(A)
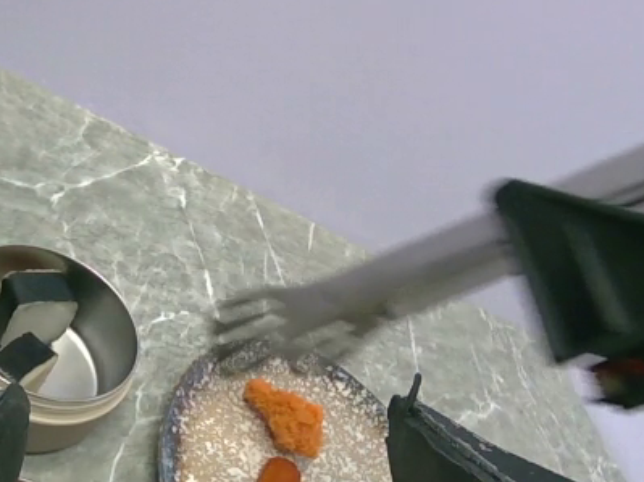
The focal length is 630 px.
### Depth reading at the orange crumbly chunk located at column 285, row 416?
17.7 inches

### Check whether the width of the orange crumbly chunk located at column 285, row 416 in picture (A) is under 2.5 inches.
Yes

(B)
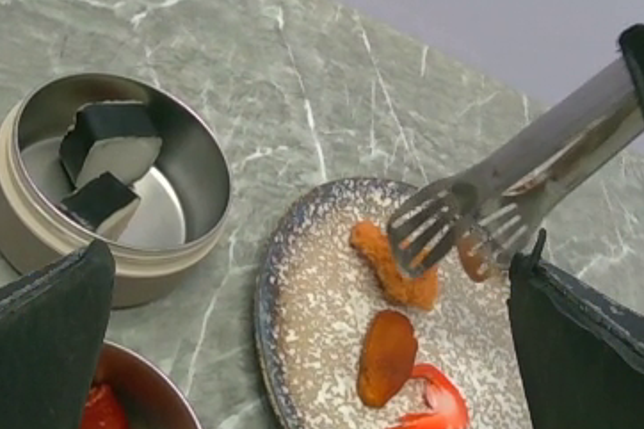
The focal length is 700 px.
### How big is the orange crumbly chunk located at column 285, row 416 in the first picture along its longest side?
2.4 inches

